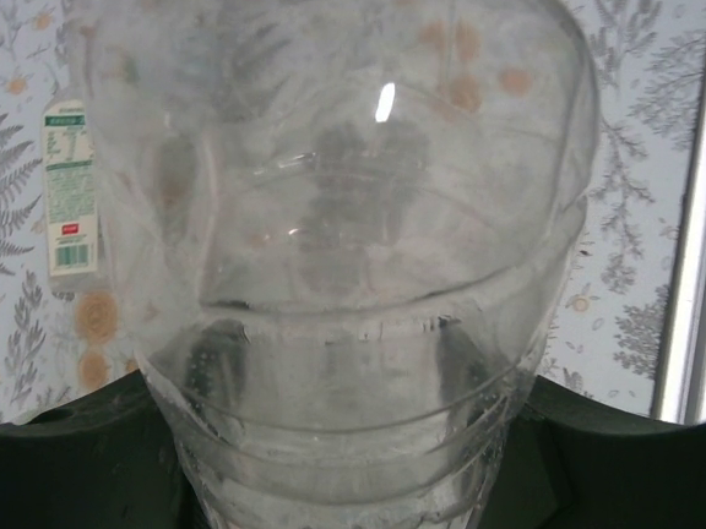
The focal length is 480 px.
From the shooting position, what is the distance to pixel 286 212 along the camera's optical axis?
34.5 centimetres

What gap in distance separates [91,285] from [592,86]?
37.7cm

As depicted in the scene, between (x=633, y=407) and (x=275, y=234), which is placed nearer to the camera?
(x=633, y=407)

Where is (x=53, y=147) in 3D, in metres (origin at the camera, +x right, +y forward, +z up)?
(-0.197, 0.306, 0.077)

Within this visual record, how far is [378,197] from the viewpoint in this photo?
1.096 feet

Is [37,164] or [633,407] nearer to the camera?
[633,407]

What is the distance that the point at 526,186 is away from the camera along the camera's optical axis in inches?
12.41

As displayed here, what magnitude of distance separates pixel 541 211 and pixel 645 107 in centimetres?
8.1

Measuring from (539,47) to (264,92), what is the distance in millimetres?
192

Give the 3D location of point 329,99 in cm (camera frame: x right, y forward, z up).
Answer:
(-1.7, 34.4, 11.8)

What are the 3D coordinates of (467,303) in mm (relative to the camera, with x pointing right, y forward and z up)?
(75, 318, -25)

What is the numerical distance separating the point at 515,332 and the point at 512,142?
0.124m

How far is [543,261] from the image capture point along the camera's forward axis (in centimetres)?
30.9

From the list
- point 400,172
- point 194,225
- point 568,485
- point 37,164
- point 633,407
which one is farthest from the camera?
point 37,164

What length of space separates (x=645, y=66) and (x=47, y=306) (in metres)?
0.451

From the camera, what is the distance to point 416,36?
1.096 ft

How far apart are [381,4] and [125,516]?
13.89 inches

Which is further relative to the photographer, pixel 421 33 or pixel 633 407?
pixel 421 33

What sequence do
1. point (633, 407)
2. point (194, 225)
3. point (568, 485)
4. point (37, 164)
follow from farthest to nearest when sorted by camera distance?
point (37, 164), point (194, 225), point (633, 407), point (568, 485)

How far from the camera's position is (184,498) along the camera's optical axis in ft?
0.313

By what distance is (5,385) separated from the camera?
1.234ft

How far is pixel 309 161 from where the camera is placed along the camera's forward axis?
345 millimetres

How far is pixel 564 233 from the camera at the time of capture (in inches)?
11.94
